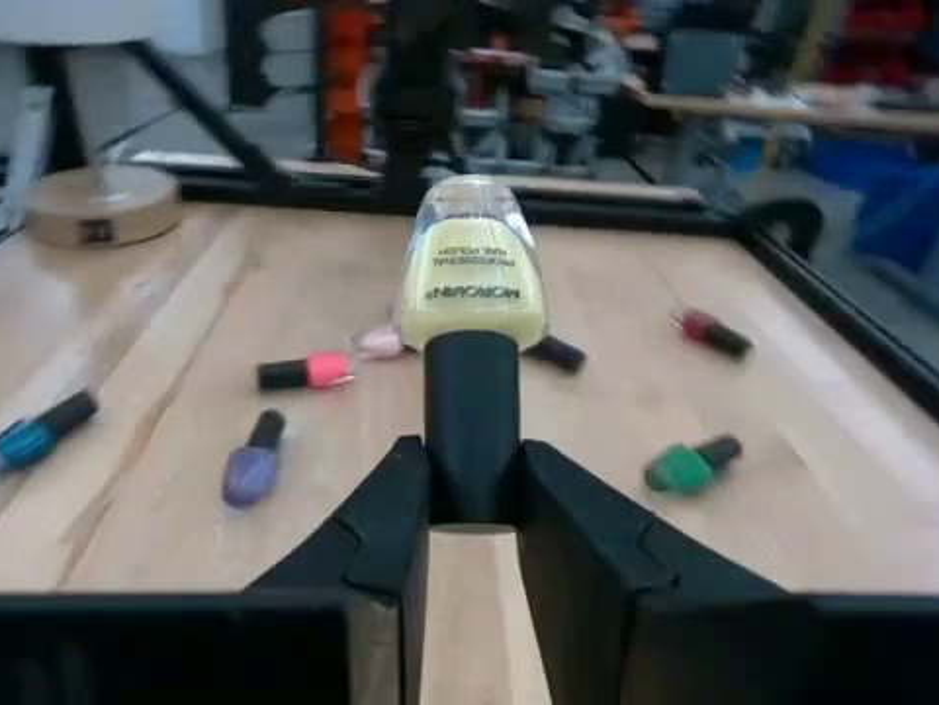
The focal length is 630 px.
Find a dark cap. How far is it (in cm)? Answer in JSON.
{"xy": [280, 375], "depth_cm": 39.2}
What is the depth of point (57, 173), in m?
0.65
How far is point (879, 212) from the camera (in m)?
2.97
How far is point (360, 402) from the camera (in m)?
0.39
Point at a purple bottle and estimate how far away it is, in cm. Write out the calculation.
Location: (251, 476)
Edge pixels: (229, 454), (276, 461)
Span in the image = √((276 − 229)² + (461 − 454)²) = 48 px
Actual span ≈ 2.4 cm
Distance = focal length × actual span / span in the image = 630 × 2.4 / 48 = 31.5 cm
